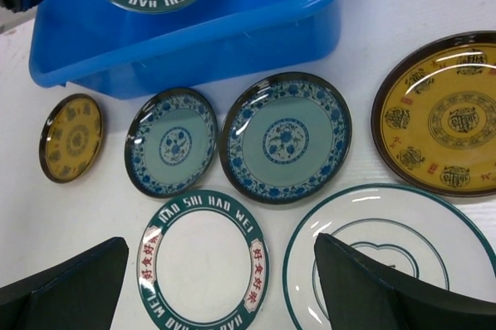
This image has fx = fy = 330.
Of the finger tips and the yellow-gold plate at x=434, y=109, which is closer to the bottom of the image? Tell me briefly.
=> The finger tips are closer to the bottom edge than the yellow-gold plate at x=434, y=109.
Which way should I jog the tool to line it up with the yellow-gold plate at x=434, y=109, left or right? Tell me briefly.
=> Should be right.
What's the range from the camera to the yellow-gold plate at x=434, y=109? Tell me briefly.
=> Maybe 12 in.
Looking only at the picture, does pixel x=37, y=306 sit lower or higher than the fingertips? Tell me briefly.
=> In the picture, pixel x=37, y=306 appears lower than the fingertips.
